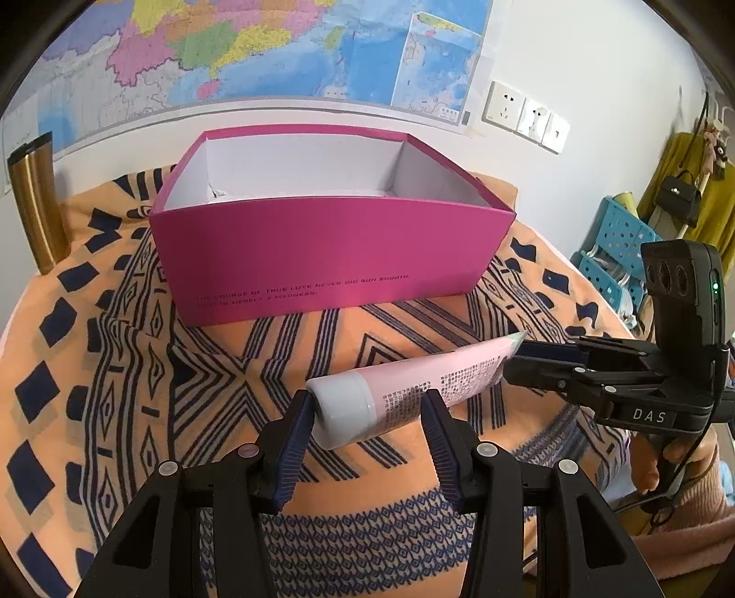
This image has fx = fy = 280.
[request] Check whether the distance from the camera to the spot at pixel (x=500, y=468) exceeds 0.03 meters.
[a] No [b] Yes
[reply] [b]
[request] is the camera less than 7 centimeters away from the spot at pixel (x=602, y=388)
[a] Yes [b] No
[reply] [b]
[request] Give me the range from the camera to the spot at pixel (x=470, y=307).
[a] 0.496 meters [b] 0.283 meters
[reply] [b]
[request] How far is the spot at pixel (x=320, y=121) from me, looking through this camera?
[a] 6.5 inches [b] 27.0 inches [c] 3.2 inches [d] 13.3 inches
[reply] [d]
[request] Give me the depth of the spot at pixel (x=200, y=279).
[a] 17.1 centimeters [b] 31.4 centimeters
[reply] [a]
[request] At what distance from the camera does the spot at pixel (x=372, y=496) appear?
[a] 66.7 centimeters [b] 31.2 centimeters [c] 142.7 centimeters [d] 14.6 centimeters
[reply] [d]
